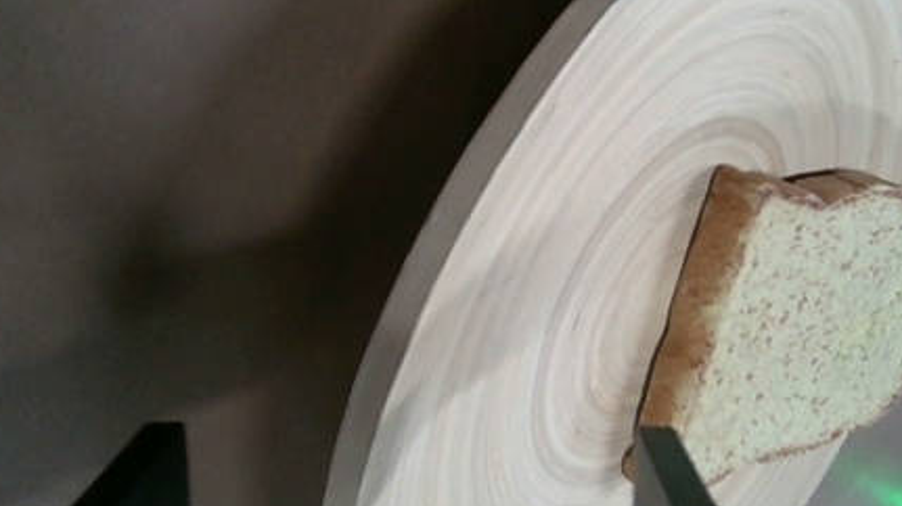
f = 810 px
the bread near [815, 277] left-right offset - 13.4 centimeters right
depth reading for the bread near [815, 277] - 28.3 centimeters
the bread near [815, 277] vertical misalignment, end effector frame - 1.5 centimeters up
